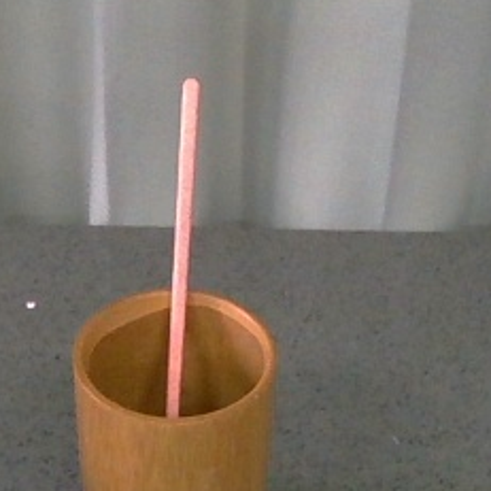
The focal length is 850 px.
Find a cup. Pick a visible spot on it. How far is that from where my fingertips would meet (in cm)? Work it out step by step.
Where the fingertips would meet: at (221, 355), depth ≈ 10.0 cm
Cup: at (175, 489), depth ≈ 32.0 cm
Ahead = object depth − fingertip depth = 32.0 − 10.0 = 22.0 cm
Right of the fingertips ≈ 0.0 cm
Down from the fingertips ≈ 10.0 cm
Straight-line distance = √(ahead² + right² + down²) = √(22.0² + 0.0² + 10.0²) = 24.2 cm
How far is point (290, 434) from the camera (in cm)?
47.1
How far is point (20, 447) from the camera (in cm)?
46.3
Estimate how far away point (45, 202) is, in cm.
69.7
